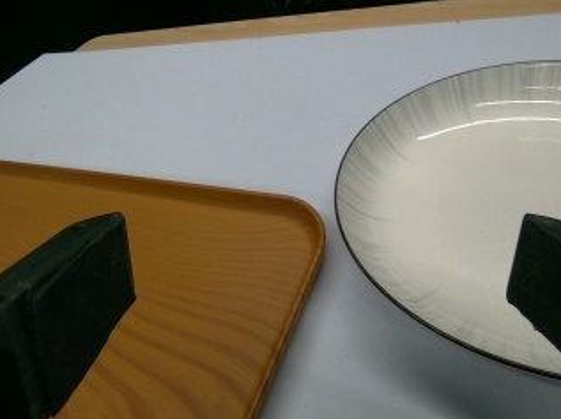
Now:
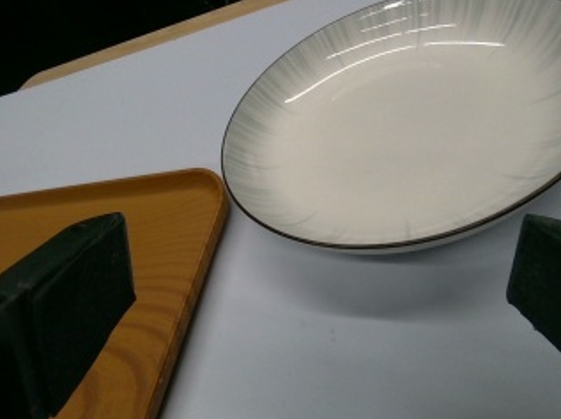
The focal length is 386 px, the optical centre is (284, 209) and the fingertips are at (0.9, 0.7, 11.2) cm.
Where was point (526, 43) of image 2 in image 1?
out of view
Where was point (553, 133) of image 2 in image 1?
out of view
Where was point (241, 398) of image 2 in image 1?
out of view
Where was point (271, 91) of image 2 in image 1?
[389, 131]
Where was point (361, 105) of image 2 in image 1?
[487, 170]
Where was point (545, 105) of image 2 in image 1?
out of view
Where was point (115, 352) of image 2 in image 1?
[176, 392]
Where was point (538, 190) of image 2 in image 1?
out of view
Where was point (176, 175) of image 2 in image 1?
[263, 198]
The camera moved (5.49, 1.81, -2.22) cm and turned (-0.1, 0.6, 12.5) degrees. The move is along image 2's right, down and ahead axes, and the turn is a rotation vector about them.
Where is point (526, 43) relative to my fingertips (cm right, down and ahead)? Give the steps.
Same point in image 1: out of view, so can't triangulate
Depth ~ 18.7 cm
Right of the camera ~ 11.9 cm
Down from the camera ~ -8.2 cm
Offset = (right, down, depth) - fingertips = (11.9, -8.2, 18.7) - (0.9, 0.7, 11.2) = (11.0, -8.9, 7.5) cm
Between the fingers? no
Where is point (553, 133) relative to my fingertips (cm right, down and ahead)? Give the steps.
Same point in image 1: out of view, so can't triangulate
Depth ~ 16.1 cm
Right of the camera = (x - centre x) * depth / focal length = (553 - 284) * 16.1 / 386 = 11.2 cm
Down from the camera = (y - centre y) * depth / focal length = (133 - 209) * 16.1 / 386 = -3.2 cm
Offset = (right, down, depth) - fingertips = (11.2, -3.2, 16.1) - (0.9, 0.7, 11.2) = (10.3, -3.9, 4.9) cm
Between the fingers? no
